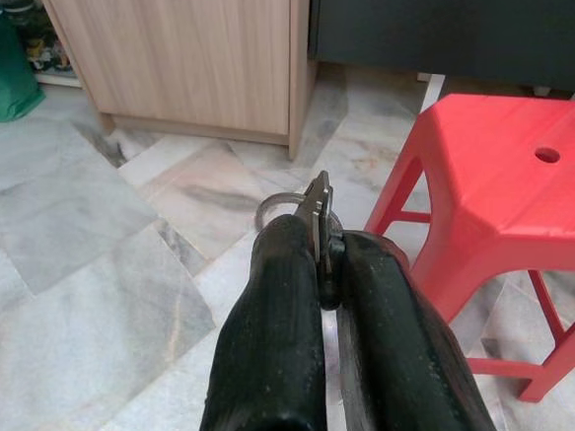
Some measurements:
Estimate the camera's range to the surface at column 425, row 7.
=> Its depth is about 88.3 cm.
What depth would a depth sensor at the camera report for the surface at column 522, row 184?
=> About 44.5 cm.
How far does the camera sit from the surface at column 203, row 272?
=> It's about 87.8 cm away.
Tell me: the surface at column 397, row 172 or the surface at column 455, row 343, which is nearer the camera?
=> The nearer one is the surface at column 455, row 343.
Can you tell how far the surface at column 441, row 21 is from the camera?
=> Depth: 89.8 cm.
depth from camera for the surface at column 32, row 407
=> The surface at column 32, row 407 sits about 70.1 cm away.
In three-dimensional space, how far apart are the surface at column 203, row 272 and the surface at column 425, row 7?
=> Around 77.0 cm.
